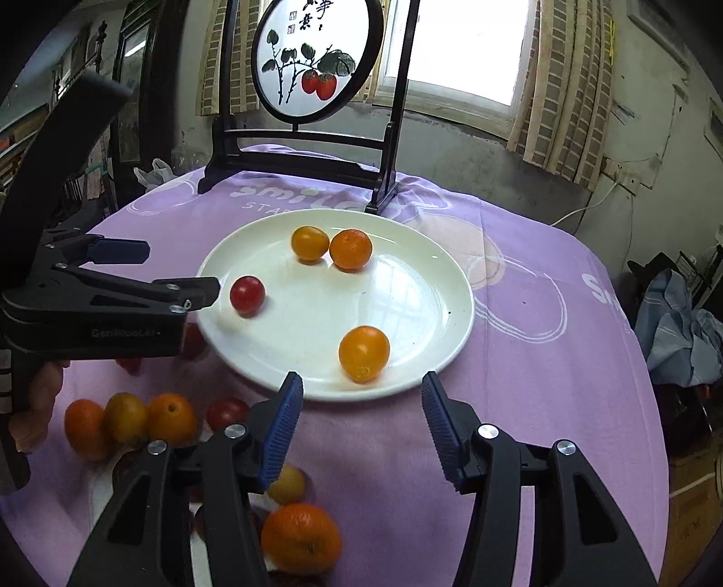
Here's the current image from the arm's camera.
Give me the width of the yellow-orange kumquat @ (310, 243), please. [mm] ~40 mm
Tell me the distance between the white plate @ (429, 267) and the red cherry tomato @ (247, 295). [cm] ~18.8 cm
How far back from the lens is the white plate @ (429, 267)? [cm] ~29.5 cm
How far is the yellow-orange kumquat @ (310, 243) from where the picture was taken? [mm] ~280 mm
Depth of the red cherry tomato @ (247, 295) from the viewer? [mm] ~215 mm
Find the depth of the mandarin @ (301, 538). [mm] ~97 mm
